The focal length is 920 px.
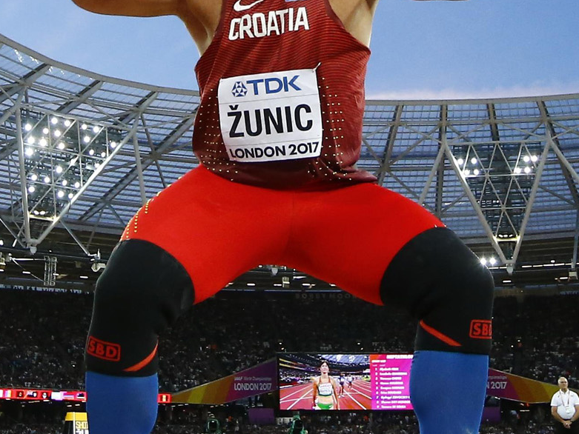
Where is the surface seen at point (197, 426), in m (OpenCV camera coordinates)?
(-4.16, 9.45, 42.23)

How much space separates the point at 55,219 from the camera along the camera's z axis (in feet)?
92.1

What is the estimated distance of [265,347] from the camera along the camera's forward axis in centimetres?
4328

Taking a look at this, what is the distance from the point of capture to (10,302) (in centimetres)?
4276

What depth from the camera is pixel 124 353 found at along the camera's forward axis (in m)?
2.75

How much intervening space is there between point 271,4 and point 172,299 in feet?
3.37

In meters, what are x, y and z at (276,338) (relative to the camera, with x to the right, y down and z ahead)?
(-0.64, 5.72, 43.85)

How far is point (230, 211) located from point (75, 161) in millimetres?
26999

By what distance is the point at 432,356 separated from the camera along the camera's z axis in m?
2.88

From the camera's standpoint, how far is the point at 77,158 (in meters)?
28.8

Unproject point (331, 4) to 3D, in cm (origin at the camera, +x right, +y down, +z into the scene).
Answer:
(14, -71, 305)

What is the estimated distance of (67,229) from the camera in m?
33.3

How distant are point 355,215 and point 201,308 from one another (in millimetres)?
42691

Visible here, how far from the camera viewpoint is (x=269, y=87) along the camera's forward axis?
9.67 ft

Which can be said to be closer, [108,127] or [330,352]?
[108,127]

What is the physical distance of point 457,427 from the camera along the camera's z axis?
283 cm

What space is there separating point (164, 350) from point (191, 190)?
1602 inches

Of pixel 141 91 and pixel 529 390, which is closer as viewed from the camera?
pixel 141 91

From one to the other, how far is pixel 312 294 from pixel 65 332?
38.9 feet

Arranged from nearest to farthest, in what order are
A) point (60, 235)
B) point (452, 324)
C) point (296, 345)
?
1. point (452, 324)
2. point (60, 235)
3. point (296, 345)

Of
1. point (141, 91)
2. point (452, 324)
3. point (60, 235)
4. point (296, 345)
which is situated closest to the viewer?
point (452, 324)

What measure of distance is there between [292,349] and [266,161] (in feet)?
134

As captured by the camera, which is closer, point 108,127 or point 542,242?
point 108,127
